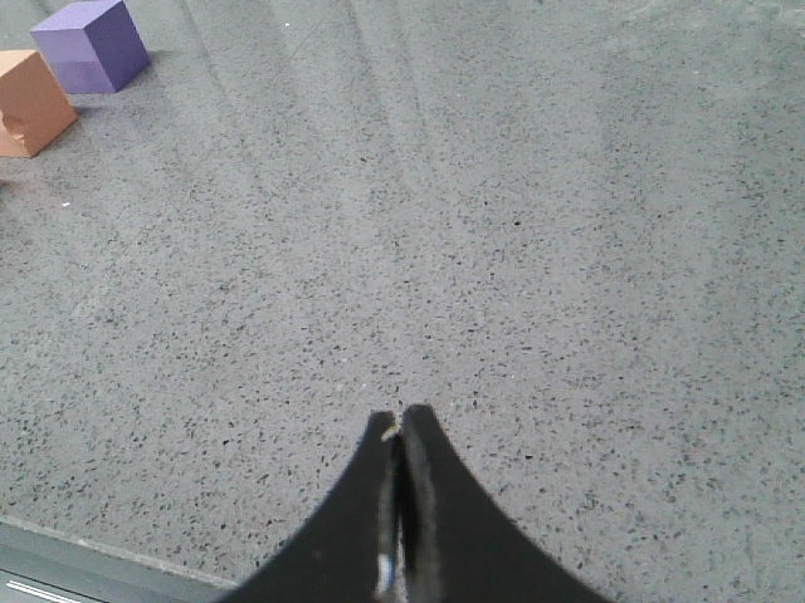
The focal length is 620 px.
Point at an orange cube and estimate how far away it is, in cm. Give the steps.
Position in the image: (30, 99)
Opposite edges: (38, 53), (38, 152)
Size in the image = 152 - 53 = 99 px
Real size ~ 7.7 cm
Distance = focal length * real size / size in the image = 620 * 7.7 / 99 = 48.2 cm
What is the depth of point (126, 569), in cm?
24.2
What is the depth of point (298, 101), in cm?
49.6
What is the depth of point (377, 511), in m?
0.078
